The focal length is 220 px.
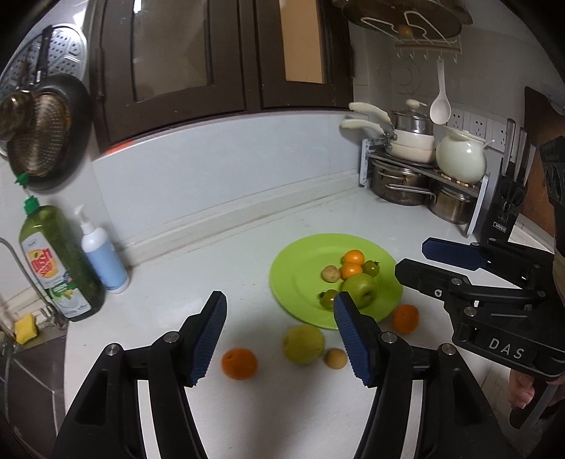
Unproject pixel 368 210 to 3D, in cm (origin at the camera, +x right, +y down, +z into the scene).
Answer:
(23.9, -7.8, 55.1)

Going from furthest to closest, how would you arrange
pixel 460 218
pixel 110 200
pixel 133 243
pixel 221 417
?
pixel 460 218 > pixel 133 243 > pixel 110 200 > pixel 221 417

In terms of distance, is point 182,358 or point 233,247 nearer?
point 182,358

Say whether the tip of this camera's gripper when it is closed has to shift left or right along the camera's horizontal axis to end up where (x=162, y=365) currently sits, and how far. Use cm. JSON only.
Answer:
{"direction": "left", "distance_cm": 4.0}

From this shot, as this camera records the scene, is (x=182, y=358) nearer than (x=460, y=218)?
Yes

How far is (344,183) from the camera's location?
2.129 feet

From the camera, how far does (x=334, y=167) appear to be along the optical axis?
61.8 centimetres

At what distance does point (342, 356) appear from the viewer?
0.716 ft

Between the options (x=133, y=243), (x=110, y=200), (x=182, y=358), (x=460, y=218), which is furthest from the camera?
(x=460, y=218)

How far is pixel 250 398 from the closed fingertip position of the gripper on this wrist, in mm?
166

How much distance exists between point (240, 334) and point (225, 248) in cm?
21.1

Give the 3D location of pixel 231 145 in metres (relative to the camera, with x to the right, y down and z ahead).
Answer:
(-0.106, -0.204, 0.429)

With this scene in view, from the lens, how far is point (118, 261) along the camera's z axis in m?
0.329

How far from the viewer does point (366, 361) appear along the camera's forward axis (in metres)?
0.066

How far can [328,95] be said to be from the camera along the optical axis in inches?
21.90

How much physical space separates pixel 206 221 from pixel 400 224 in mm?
470

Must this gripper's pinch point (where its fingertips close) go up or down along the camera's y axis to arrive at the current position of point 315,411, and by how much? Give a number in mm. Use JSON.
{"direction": "down", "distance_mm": 154}

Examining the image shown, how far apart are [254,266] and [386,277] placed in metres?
0.234

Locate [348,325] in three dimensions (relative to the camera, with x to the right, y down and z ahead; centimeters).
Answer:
(3.1, 3.9, 9.0)

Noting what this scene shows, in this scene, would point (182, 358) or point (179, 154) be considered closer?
point (182, 358)

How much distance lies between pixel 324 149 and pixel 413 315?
0.488 m

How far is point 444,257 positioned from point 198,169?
1.452ft

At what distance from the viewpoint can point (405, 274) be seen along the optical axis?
4.96 inches

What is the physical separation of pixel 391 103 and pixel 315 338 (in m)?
0.734

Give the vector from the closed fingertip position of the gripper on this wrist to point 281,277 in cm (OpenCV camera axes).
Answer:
(0.3, 2.6, 21.2)

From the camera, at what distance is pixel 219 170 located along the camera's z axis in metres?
0.442

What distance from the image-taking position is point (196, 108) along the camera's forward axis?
0.401 m
